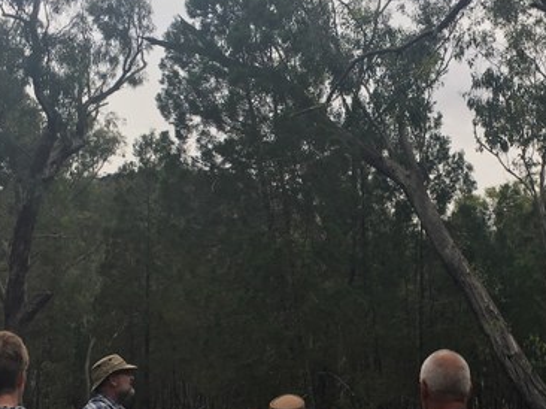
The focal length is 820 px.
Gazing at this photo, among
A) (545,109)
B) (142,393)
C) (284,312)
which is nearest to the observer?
(284,312)

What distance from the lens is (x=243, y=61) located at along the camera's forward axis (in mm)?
17301

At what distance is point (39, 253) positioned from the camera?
28.9 m

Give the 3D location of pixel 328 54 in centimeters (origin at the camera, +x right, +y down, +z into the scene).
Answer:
(119, -311, 1737)

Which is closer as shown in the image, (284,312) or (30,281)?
(284,312)

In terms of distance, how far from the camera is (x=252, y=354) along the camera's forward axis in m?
16.1

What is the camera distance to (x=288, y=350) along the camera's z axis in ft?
52.1

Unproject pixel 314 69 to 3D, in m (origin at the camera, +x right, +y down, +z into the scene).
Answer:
(0.87, -2.79, 17.30)

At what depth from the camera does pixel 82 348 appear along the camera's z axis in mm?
24137

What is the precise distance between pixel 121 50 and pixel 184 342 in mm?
7594

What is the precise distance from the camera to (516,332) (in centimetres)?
1934

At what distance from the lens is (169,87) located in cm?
1993

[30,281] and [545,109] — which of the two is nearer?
[545,109]

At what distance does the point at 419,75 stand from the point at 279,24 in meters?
3.14

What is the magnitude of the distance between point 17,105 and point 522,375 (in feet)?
46.7

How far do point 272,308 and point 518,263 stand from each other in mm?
7112

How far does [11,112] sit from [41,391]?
27.4 ft

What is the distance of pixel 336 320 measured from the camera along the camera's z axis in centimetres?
1658

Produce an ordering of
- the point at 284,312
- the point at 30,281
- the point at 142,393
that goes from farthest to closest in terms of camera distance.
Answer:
1. the point at 30,281
2. the point at 142,393
3. the point at 284,312

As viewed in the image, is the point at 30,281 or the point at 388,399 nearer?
the point at 388,399

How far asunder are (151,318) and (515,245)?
10.9m

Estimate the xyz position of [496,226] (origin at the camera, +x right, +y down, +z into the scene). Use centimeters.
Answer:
(612, 58, 2208)

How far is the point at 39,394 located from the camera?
24.4 m
